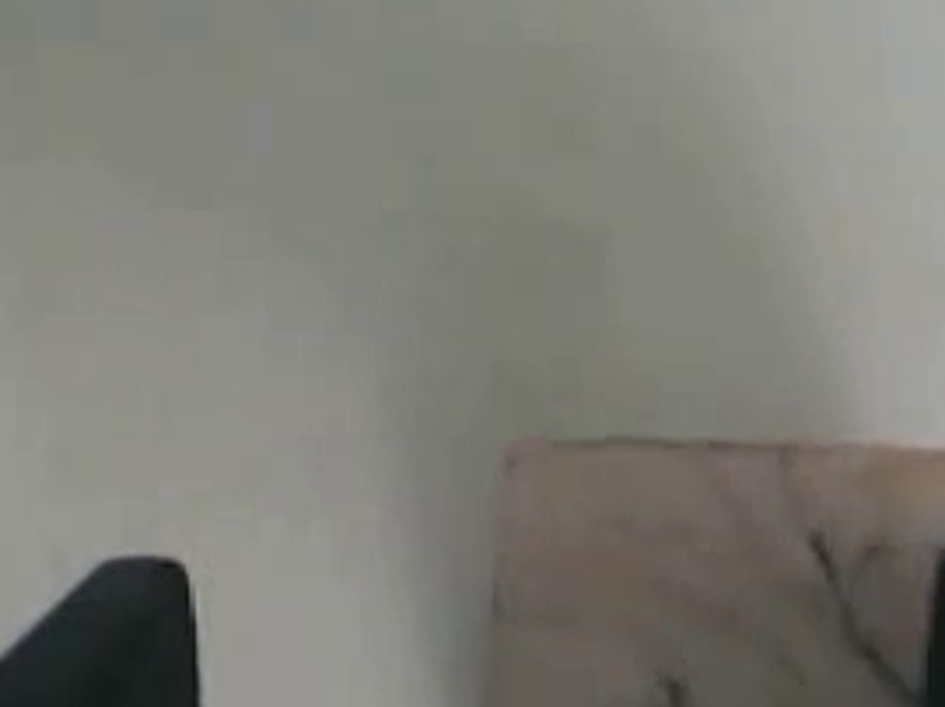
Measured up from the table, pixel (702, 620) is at 41 millimeters.
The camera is 176 millimeters above the table.
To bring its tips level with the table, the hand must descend 56 millimeters.
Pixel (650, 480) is 40 millimeters above the table.
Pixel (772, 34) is 0 millimeters above the table.
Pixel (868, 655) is 41 millimeters above the table.
